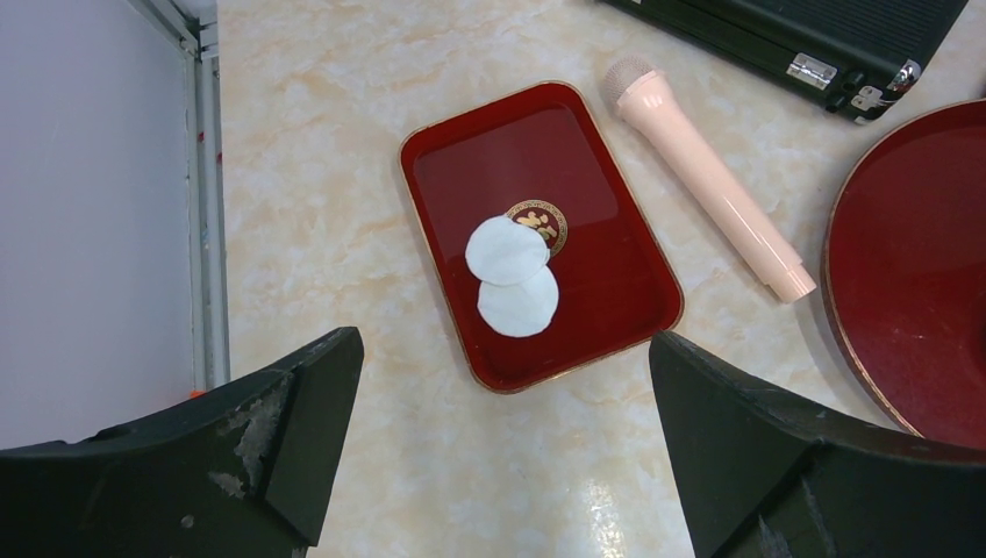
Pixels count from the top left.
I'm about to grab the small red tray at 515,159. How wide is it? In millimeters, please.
About 168mm.

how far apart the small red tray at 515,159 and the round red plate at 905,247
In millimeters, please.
It's about 311mm.

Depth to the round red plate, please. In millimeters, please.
Somewhere near 378mm.

